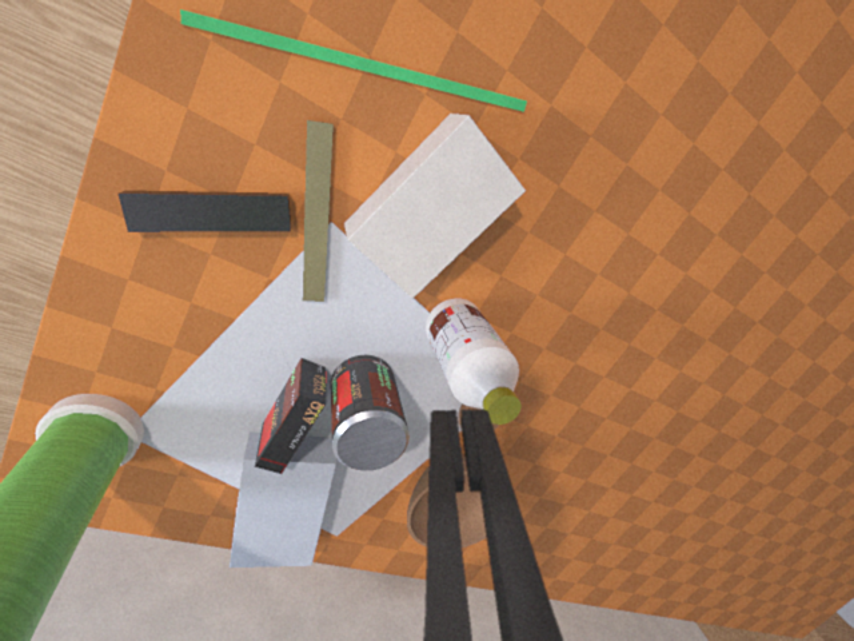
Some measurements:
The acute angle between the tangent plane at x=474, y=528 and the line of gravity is 20°.
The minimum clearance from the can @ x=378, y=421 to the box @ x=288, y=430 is 0.4 in.
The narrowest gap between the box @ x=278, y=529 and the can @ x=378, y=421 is 2.1 in.
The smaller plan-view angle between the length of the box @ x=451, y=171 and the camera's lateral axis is 42°.
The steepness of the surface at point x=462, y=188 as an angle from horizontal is 0°.
